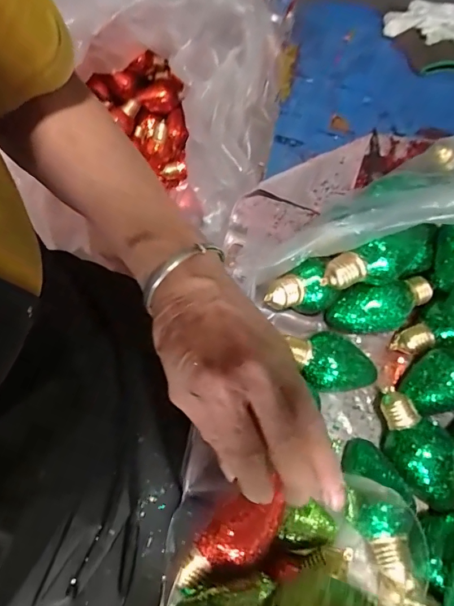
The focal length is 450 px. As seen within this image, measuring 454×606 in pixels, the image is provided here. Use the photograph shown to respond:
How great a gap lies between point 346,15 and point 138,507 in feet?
2.124

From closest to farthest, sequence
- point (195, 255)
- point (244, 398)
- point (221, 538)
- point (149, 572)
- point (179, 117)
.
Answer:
point (244, 398) → point (195, 255) → point (221, 538) → point (149, 572) → point (179, 117)

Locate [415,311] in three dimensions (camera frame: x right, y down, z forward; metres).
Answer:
(0.176, 0.008, 0.442)

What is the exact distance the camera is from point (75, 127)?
0.271 metres

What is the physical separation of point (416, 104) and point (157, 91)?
431 mm

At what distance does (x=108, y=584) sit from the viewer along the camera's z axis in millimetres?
334

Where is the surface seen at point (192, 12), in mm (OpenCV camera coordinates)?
(-48, -394, 608)

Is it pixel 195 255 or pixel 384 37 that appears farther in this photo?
pixel 384 37

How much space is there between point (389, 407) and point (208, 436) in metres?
0.199

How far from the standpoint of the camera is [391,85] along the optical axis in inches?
22.60

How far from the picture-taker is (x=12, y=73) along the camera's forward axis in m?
0.222

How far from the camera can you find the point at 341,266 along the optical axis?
0.380 meters

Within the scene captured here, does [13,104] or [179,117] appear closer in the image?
[13,104]

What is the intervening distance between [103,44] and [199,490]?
684mm

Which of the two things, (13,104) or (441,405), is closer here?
(13,104)

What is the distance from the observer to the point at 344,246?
0.375 metres

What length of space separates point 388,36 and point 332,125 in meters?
0.177

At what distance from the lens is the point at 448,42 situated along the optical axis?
2.013 ft

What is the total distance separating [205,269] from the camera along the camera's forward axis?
26.0cm

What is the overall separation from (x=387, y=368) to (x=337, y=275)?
4.77 inches

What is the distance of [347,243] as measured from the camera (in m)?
0.371

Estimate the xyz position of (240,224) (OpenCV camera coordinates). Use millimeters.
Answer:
(13, -84, 487)

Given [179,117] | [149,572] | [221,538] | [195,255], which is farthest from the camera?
[179,117]
